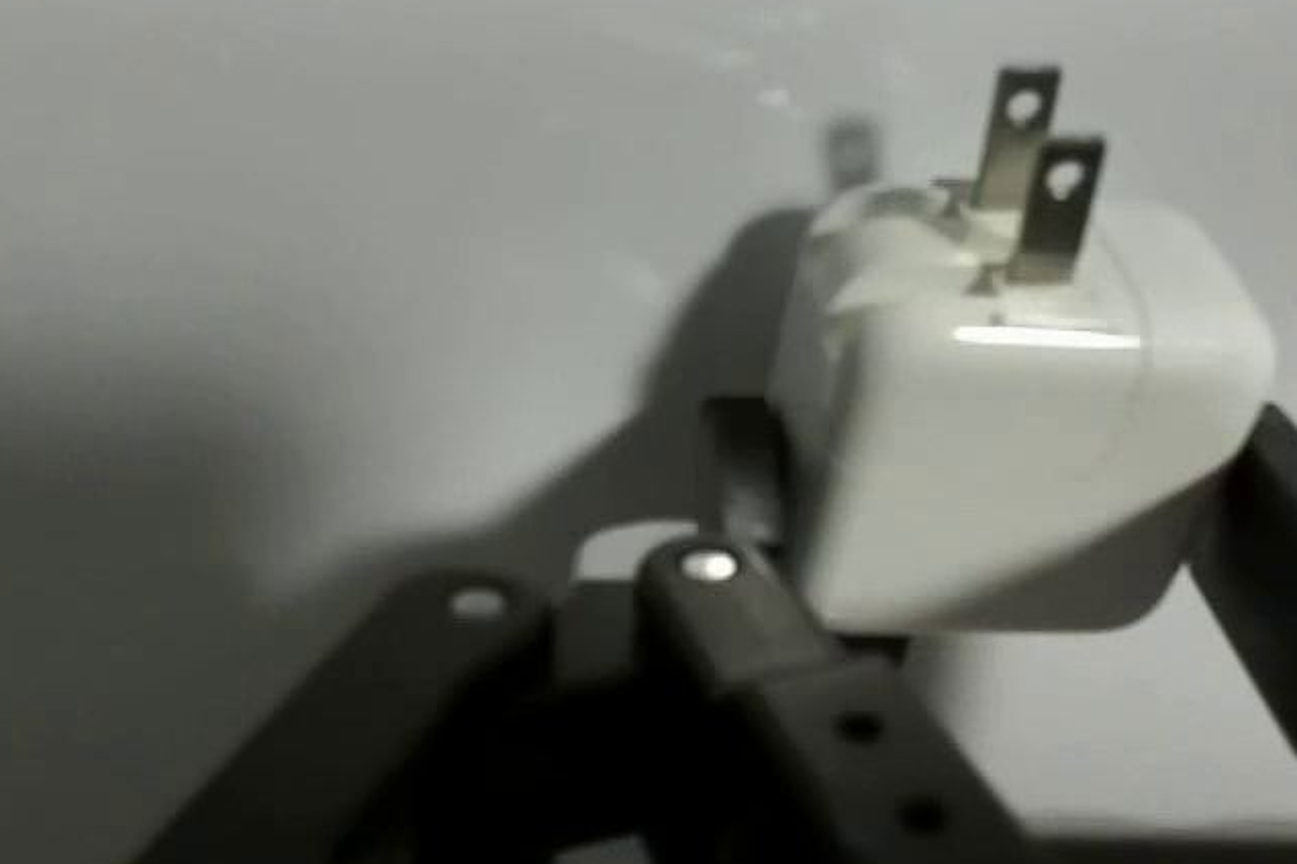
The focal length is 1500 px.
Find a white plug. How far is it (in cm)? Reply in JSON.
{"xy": [1038, 444], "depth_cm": 14.1}
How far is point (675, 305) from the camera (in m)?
0.171
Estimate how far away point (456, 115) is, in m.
0.155
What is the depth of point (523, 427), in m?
0.171
